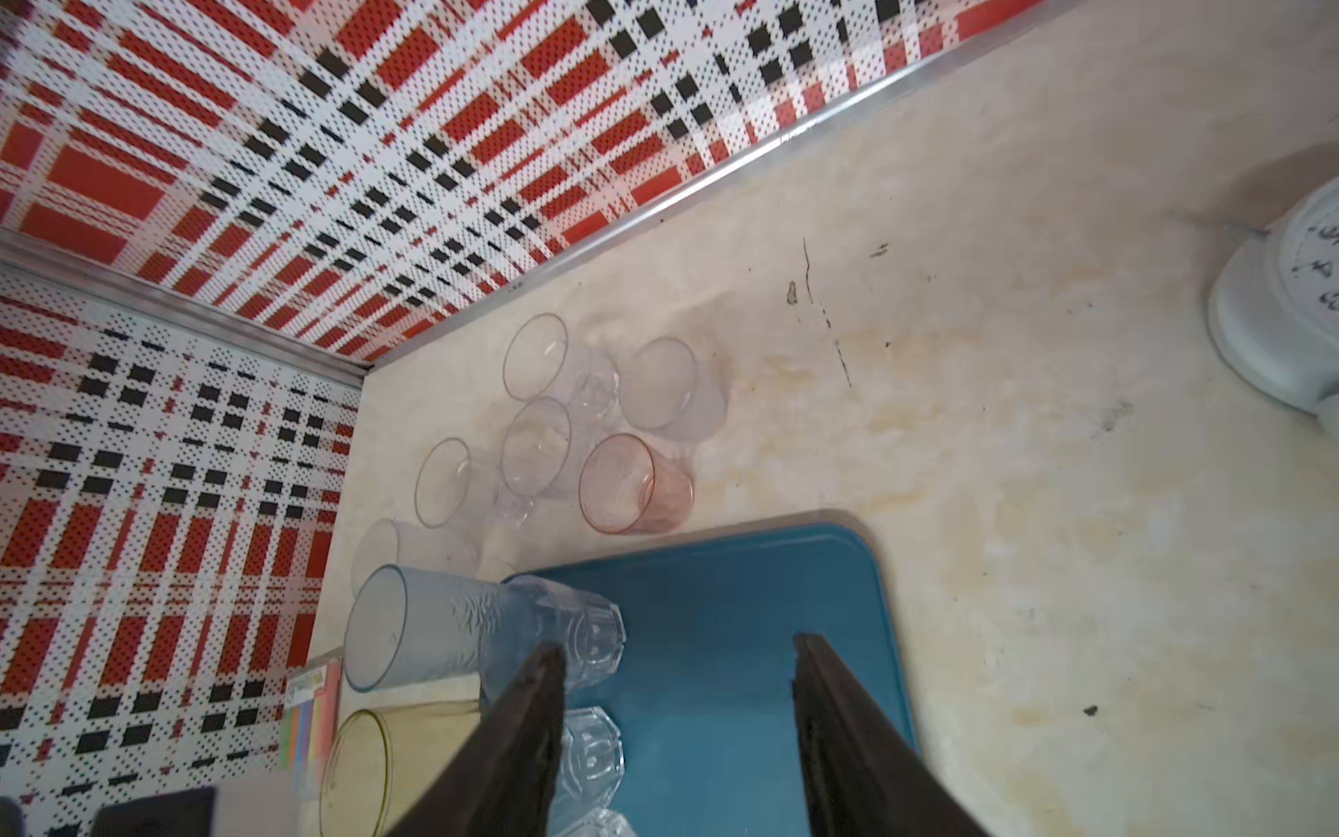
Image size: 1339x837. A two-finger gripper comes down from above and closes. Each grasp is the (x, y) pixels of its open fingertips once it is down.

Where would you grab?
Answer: [[439, 532], [472, 443]]

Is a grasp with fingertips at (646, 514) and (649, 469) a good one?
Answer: No

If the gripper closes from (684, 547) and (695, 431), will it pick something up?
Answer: No

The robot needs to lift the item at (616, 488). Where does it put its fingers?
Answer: [[618, 548], [656, 437]]

